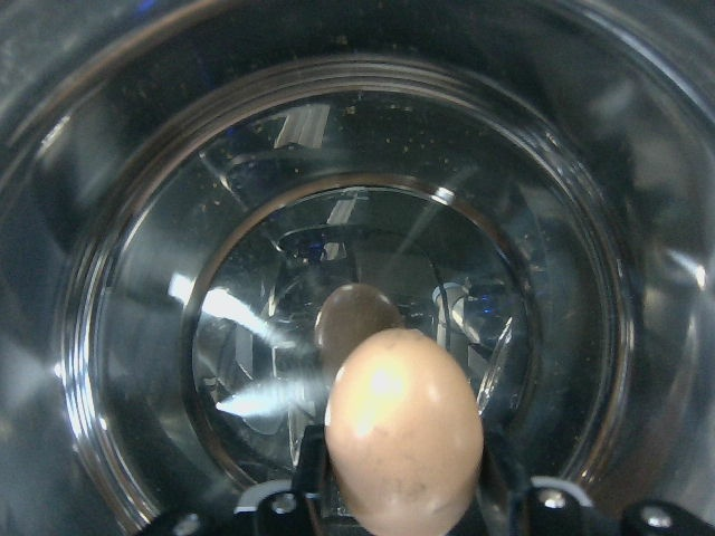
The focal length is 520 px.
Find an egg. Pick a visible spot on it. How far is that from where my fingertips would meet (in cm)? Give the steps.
Where the fingertips would meet: pixel (400, 455), depth ≈ 16.0 cm
Egg: pixel (403, 424), depth ≈ 12.4 cm
Ahead = object depth − fingertip depth = 12.4 − 16.0 = -3.6 cm
Right of the fingertips ≈ -0.2 cm
Down from the fingertips ≈ -2.1 cm
Total distance = √(ahead² + right² + down²) = √((-3.6)² + (-0.2)² + (-2.1)²) = 4.2 cm
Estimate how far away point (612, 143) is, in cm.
16.4
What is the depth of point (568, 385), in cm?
20.7
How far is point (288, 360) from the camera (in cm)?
18.8
